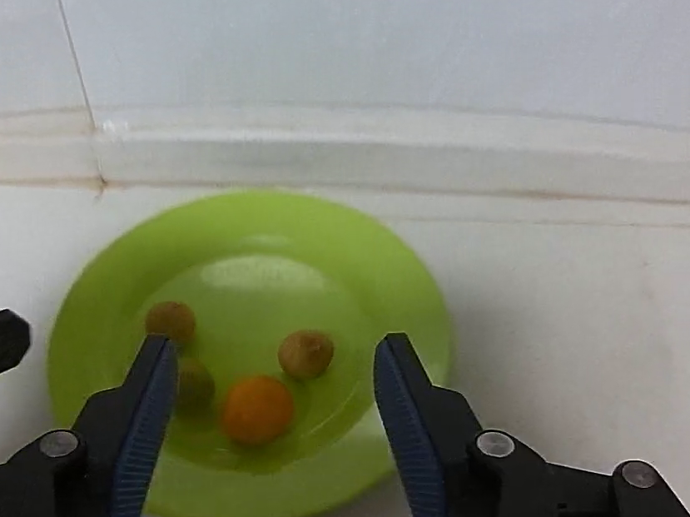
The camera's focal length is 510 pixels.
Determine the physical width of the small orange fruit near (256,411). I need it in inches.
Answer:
1.3 in
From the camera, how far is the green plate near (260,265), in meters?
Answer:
0.309 m
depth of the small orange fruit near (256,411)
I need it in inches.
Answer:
8.4 in
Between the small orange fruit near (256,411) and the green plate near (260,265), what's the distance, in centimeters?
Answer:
11.1 cm
